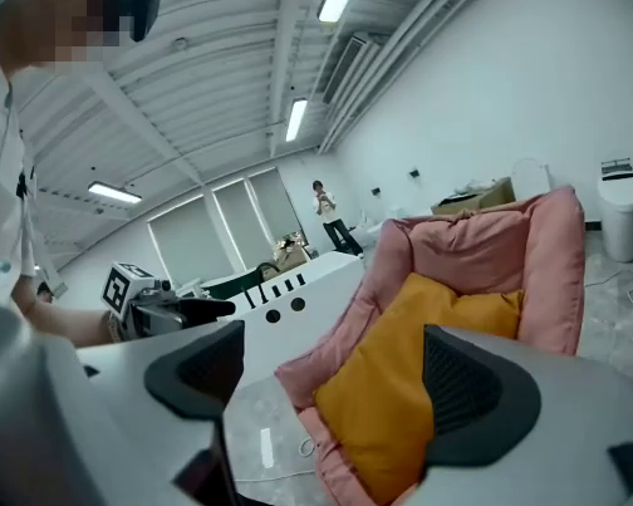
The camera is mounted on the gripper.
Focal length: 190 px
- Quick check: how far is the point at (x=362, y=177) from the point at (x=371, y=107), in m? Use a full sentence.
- The distance of the point at (x=362, y=177) from the point at (x=371, y=107) is about 1.5 metres.
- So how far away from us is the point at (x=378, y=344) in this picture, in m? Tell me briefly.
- The depth at the point at (x=378, y=344) is 0.5 metres.
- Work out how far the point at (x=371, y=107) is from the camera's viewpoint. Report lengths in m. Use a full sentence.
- Relative to the camera, the point at (x=371, y=107) sits at a depth of 2.6 metres.
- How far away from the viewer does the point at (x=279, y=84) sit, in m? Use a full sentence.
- The point at (x=279, y=84) lies at roughly 1.7 metres from the camera.
